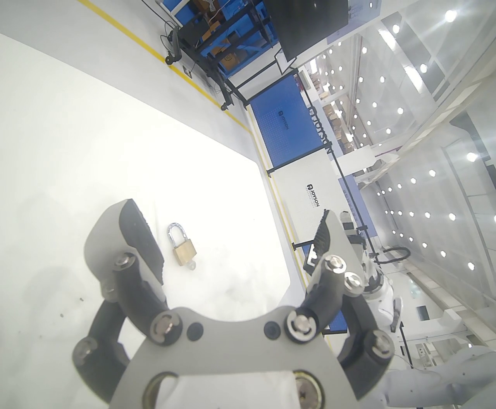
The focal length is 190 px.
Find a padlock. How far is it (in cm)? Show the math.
Pixel: (185, 251)
Edges: (171, 223), (192, 269)
Size in the image = √((192 - 171)² + (269 - 223)²) = 51 px
Real size ≈ 9.9 cm
Depth = focal length · real size / size in the image = 190 · 9.9 / 51 = 36.9 cm
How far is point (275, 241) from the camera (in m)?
0.82
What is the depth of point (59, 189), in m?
0.22
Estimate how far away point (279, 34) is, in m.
1.95
